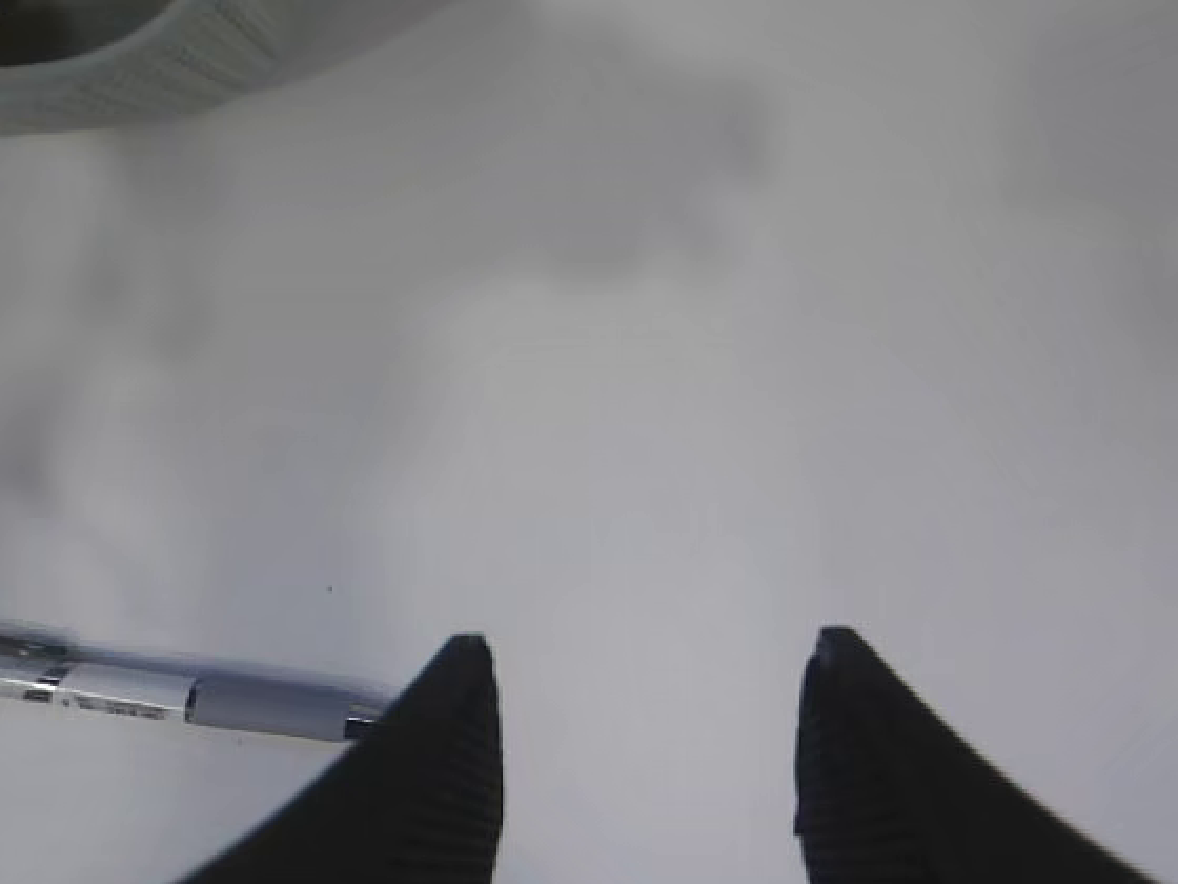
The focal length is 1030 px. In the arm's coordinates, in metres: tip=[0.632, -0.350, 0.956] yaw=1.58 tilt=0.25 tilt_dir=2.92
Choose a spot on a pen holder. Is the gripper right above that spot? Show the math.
Pen holder: pixel (173, 41)
Spot straight below the gripper: (600, 427)
Offset right in the picture ≈ -0.075 m
Offset up in the picture ≈ 0.083 m
Picture right, in the arm's axes = (cos(yaw), sin(yaw)) = (cos(1.58), sin(1.58)) = (-0.009, 1.000)
Picture up, in the arm's axes = (-sin(yaw), cos(yaw)) = (-1.000, -0.009)
Move = offset right × picture right + offset up × picture up = -0.075 × (-0.009, 1.000) + 0.083 × (-1.000, -0.009) = (-0.082, -0.076) m
Goal = tip + move = (0.632, -0.350) + (-0.082, -0.076) = (0.550, -0.426) m
Distance to move = √((-0.082)² + (-0.076)²) = 0.112 m
Lined up (within 0.02 m)? 0.112 ≥ 0.02, so no
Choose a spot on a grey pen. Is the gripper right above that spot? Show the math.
Grey pen: pixel (32, 668)
Spot straight below the gripper: (600, 427)
Offset right in the picture ≈ -0.146 m
Offset up in the picture ≈ -0.058 m
Picture right, in the arm's axes = (cos(yaw), sin(yaw)) = (cos(1.58), sin(1.58)) = (-0.009, 1.000)
Picture up, in the arm's axes = (-sin(yaw), cos(yaw)) = (-1.000, -0.009)
Move = offset right × picture right + offset up × picture up = -0.146 × (-0.009, 1.000) + (-0.058) × (-1.000, -0.009) = (0.059, -0.145) m
Goal = tip + move = (0.632, -0.350) + (0.059, -0.145) = (0.691, -0.495) m
Distance to move = √(0.059² + (-0.145)²) = 0.157 m
Lined up (within 0.02 m)? 0.157 ≥ 0.02, so no
